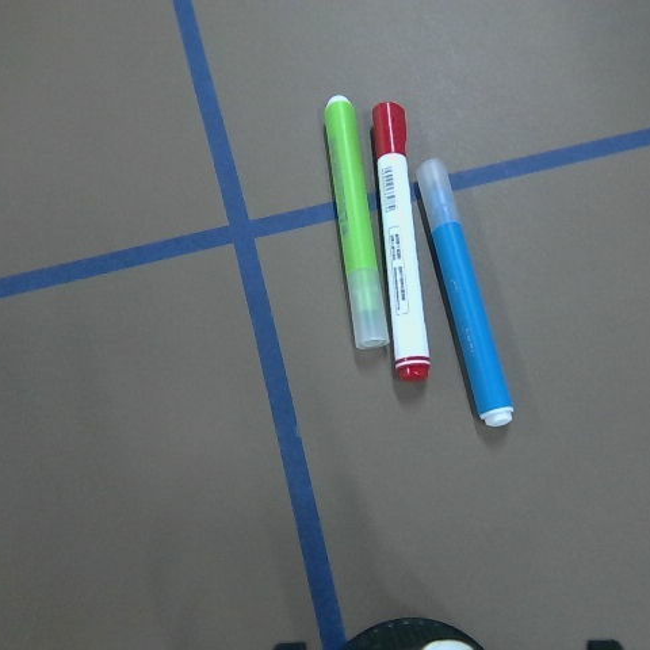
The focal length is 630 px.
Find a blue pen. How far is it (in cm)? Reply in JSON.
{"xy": [494, 405], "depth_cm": 27.3}
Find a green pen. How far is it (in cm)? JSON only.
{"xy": [340, 121], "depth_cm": 31.6}
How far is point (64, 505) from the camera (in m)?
0.264
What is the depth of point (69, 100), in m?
0.326
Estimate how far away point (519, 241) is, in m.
0.314
